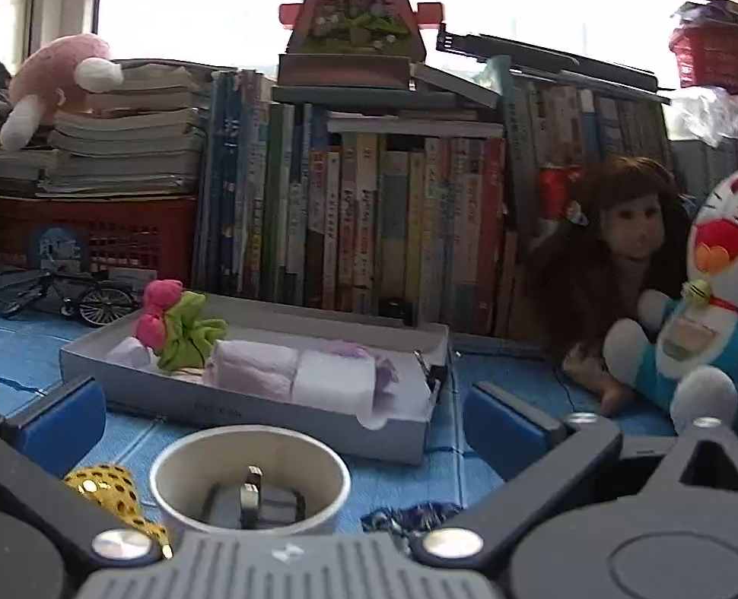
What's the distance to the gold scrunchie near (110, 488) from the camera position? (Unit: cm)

~26.1 centimetres

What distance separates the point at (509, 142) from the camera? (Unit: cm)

~62.9 centimetres

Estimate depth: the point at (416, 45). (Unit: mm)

~662 millimetres

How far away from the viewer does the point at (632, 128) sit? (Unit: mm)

~636 millimetres

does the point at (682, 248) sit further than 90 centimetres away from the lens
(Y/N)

N

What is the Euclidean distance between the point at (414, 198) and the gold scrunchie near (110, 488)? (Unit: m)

~0.499 metres

